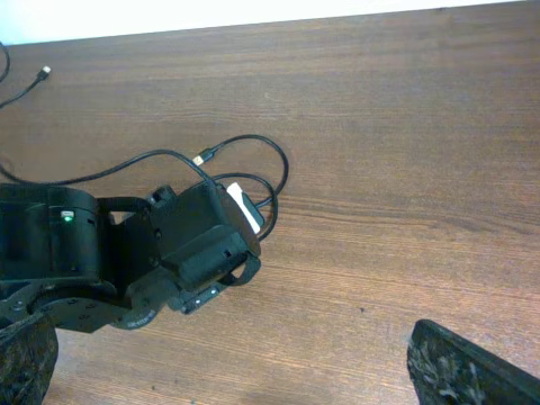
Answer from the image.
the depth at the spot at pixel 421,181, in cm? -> 48.7 centimetres, roughly.
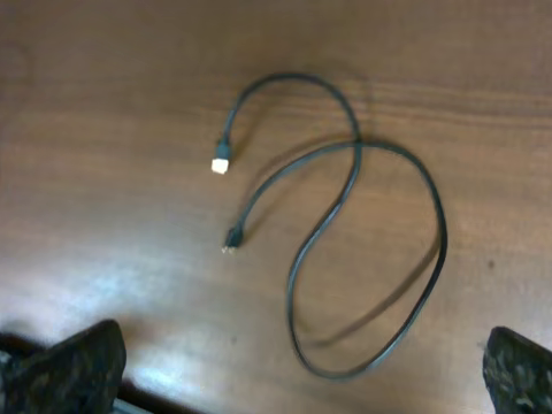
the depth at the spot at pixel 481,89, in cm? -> 28.7 centimetres, roughly.
